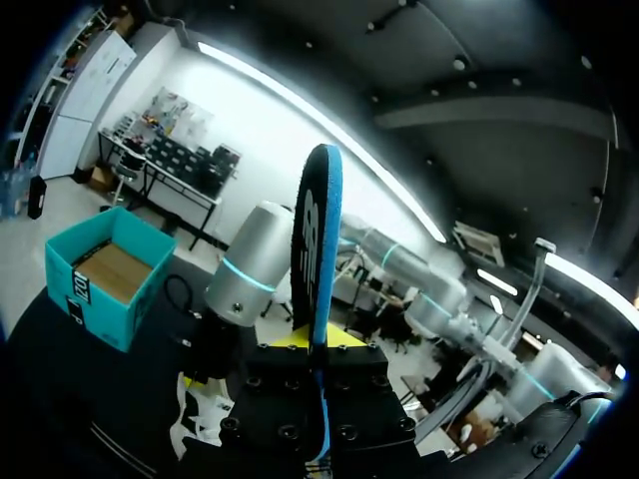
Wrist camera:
depth from camera for the surface at column 201, row 248
No need to be exact. Spell it out.
Answer: Two hundred sixty-eight centimetres
depth from camera for the surface at column 254, row 205
No need to be exact. Spell it out.
Answer: Three hundred centimetres
depth from camera for the surface at column 280, row 66
No need to be exact. Spell it out.
Answer: Two hundred sixteen centimetres
depth from camera for the surface at column 319, row 65
No need to be exact. Spell it out.
Answer: Two hundred twenty-six centimetres
depth from camera for the surface at column 408, row 362
No need to be exact. Spell it out.
Answer: Three hundred thirty-two centimetres
depth from camera for the surface at column 179, row 336
No need to be exact. Spell it out.
Answer: Forty-five centimetres
